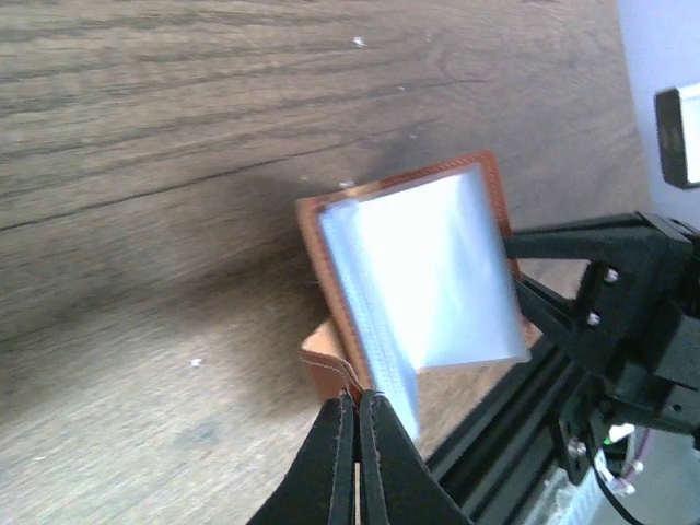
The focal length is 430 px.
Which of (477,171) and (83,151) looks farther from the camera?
(477,171)

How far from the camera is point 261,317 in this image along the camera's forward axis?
7.04 inches

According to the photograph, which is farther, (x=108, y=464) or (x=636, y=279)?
(x=636, y=279)

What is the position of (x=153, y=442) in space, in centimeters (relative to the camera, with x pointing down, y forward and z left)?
(6.2, 14.9, 7.1)

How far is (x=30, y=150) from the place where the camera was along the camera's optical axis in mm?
131

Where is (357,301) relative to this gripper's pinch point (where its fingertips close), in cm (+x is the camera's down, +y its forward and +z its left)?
(-2.3, 5.4, 0.0)

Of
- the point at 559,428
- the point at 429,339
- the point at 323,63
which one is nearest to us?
the point at 429,339

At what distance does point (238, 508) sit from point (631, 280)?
18.3 centimetres

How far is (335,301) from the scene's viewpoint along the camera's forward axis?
14.3cm

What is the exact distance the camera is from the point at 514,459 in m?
0.298

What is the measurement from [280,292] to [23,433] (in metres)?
0.097

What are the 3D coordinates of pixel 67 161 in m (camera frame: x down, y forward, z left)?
(-0.034, 0.137, 0.093)

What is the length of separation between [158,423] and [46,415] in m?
0.034

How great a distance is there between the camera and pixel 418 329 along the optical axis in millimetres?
183

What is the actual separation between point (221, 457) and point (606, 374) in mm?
165

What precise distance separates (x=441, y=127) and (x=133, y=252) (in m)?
0.192

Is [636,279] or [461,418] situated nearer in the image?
[636,279]

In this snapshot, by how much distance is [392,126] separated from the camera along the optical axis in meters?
0.236

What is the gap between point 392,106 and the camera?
0.237 meters

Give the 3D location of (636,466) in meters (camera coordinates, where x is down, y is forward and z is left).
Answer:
(0.195, 0.413, -0.274)

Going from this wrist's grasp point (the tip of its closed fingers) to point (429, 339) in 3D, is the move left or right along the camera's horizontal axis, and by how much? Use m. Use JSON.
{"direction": "right", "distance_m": 0.032}

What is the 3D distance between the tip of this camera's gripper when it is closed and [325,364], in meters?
0.023

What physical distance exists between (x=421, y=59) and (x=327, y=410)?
0.767 ft

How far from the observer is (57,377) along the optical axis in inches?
5.21

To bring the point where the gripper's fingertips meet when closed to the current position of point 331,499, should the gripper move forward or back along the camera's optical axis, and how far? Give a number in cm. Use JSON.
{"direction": "back", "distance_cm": 4.1}

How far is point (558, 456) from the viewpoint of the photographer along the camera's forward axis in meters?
0.333

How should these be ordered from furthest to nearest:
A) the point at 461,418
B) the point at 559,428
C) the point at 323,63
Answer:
the point at 559,428
the point at 461,418
the point at 323,63
